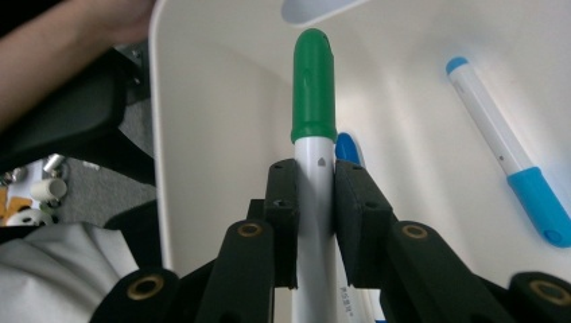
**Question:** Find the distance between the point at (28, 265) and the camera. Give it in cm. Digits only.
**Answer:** 31.9

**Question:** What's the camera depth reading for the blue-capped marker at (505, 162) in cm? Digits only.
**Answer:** 18.3

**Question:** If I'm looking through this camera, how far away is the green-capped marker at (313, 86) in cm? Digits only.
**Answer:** 9.6

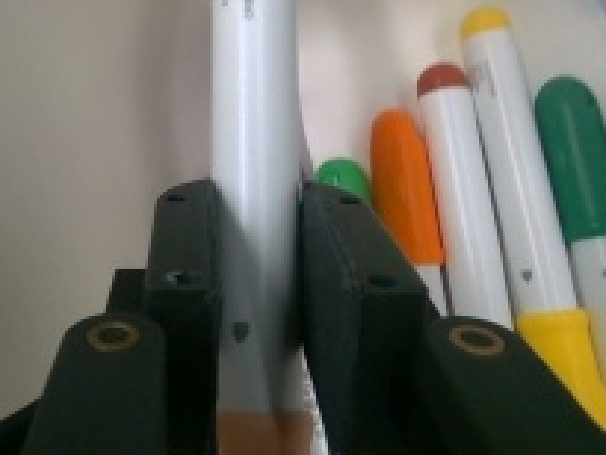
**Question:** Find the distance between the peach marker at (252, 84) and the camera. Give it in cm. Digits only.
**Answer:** 9.7

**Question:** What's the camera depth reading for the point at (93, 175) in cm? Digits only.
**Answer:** 13.3

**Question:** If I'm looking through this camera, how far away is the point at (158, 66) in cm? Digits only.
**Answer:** 17.0

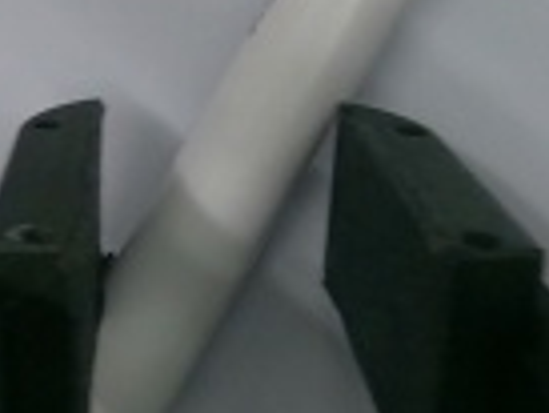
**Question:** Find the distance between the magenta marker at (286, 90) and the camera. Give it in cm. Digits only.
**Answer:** 10.8

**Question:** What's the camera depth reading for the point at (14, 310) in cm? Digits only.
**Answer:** 6.9

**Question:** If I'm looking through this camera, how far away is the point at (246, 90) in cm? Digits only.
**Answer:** 10.9

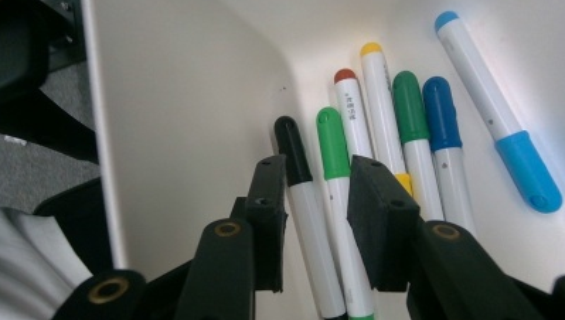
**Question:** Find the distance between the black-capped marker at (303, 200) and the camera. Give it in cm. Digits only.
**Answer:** 18.9

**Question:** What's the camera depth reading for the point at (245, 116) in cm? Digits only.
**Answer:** 17.8

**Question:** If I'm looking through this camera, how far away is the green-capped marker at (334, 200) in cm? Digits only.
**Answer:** 18.6

